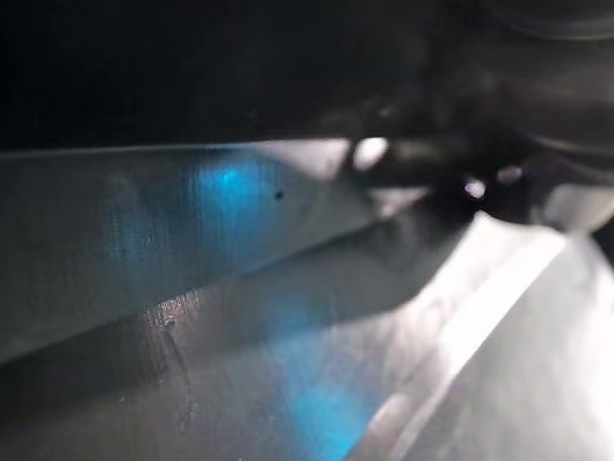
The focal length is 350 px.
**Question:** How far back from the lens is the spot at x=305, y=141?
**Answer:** It's about 7.9 cm away.

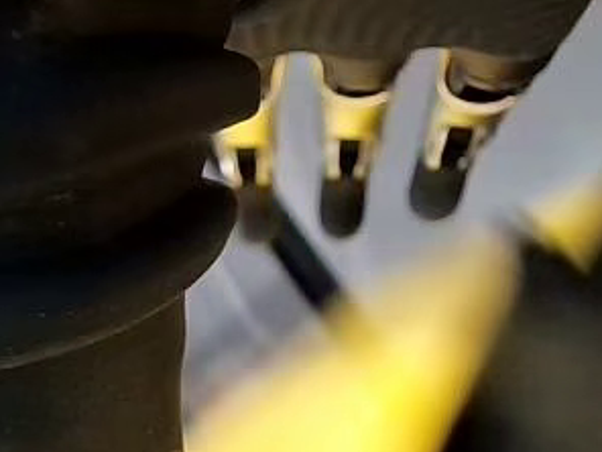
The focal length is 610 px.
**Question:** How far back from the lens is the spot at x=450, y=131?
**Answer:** It's about 15.4 cm away.

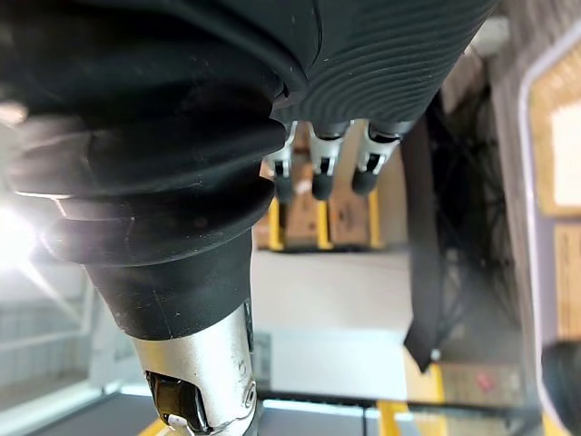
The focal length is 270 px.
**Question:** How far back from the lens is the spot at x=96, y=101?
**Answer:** It's about 4.4 cm away.

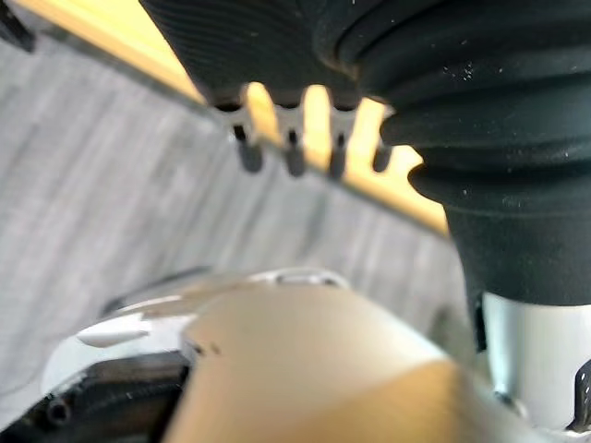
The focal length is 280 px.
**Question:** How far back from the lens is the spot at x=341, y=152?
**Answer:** It's about 18.2 cm away.

